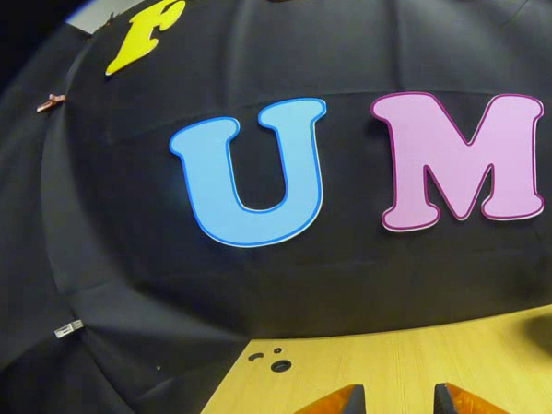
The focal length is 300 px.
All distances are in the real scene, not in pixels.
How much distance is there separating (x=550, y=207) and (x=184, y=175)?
2.220 feet

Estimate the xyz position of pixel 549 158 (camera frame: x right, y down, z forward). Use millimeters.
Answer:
(438, -121, 332)

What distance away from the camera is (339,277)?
0.52 metres

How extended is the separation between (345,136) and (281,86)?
14.3 centimetres

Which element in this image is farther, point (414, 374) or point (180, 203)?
point (180, 203)

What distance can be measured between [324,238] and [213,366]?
0.52 m

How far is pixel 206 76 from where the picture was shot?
486mm

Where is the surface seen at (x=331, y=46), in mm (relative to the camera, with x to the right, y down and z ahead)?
(57, -292, 406)

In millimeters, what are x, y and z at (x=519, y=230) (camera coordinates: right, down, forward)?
(418, 32, 385)

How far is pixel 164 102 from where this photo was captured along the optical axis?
20.66 inches

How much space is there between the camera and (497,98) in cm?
34.1

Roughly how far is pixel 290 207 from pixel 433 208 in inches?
9.35

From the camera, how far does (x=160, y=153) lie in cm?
55.6

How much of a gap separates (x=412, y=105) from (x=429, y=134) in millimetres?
59

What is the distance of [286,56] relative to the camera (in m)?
0.43

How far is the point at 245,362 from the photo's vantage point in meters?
0.59

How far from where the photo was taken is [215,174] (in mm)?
522

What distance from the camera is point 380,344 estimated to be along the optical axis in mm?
520

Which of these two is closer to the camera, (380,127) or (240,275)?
(380,127)

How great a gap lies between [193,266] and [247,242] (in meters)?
0.16

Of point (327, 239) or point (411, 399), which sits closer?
point (411, 399)
